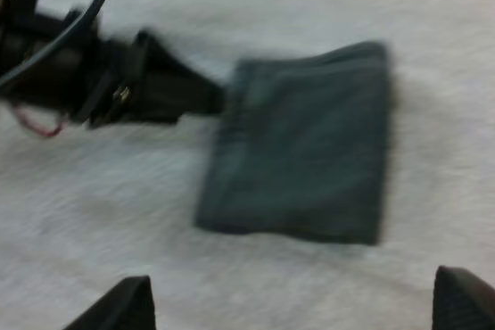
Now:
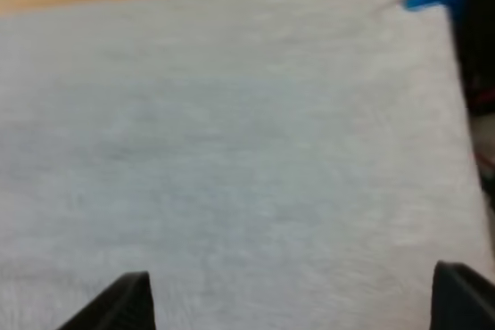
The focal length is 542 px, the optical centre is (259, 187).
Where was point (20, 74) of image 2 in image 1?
out of view
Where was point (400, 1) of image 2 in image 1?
out of view
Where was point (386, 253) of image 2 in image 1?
out of view
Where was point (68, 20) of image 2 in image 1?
out of view
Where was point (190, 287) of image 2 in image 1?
[480, 112]
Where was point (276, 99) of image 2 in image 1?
out of view
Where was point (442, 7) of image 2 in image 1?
out of view
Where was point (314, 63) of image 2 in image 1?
out of view
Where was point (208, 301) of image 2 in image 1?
out of view
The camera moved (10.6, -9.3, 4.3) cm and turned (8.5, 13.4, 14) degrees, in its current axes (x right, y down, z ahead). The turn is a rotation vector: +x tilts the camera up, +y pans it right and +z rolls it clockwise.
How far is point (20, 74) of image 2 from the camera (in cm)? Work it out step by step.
Match in image 1: out of view, so can't triangulate
Depth by eye: about 51.0 cm
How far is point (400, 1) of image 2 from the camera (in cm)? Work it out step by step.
Match in image 1: out of view, so can't triangulate
Depth by eye: about 49.0 cm
